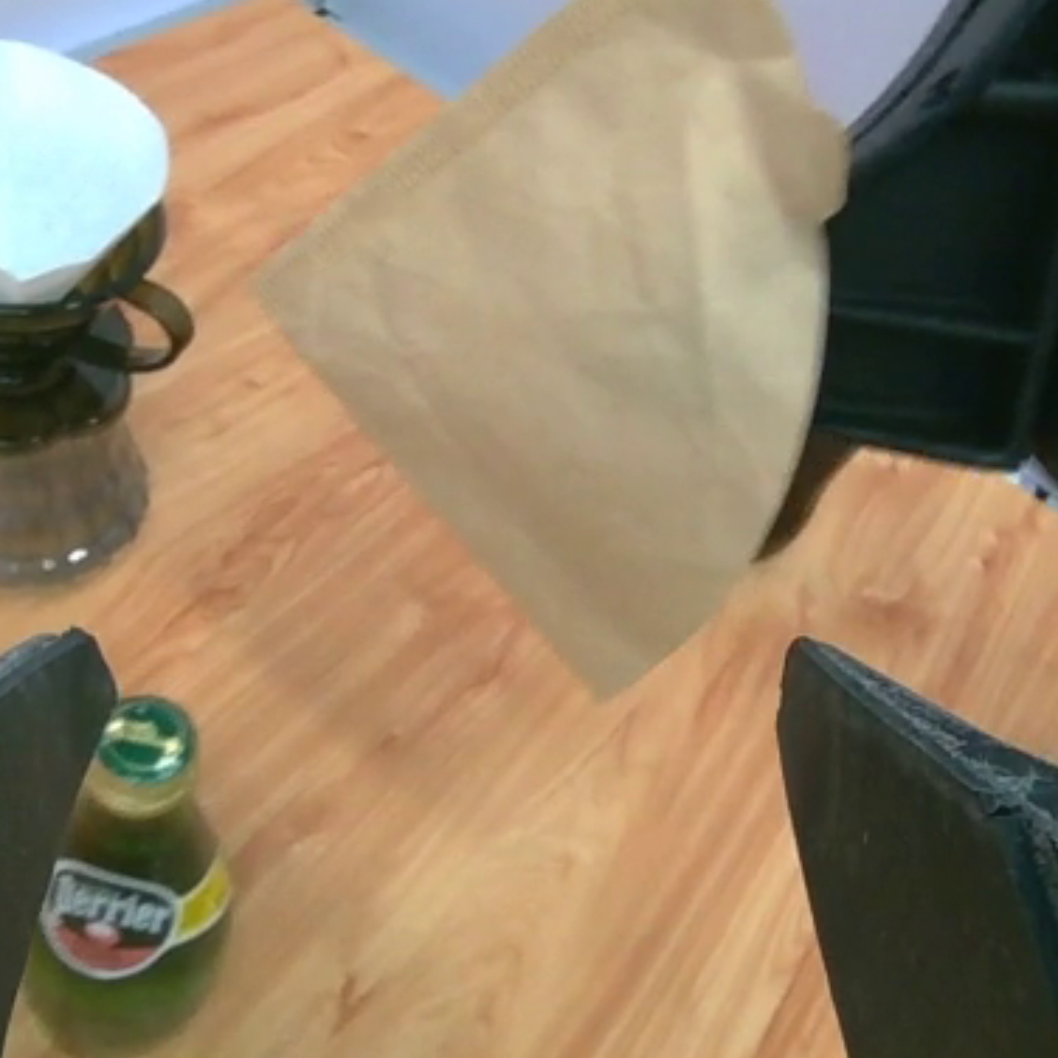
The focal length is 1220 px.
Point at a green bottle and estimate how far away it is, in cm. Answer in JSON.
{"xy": [139, 899], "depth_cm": 32.6}
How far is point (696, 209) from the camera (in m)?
0.211
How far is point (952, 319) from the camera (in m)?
0.213
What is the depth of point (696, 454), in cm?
22.3
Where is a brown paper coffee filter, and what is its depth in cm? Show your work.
Pixel: (544, 296)
Endpoints: (423, 496), (842, 138)
Apparent size = sqrt((842 - 423)^2 + (496 - 138)^2) = 551 px
Actual size ≈ 10.4 cm
Distance = focal length * actual size / apparent size = 1220 * 10.4 / 551 = 23.0 cm
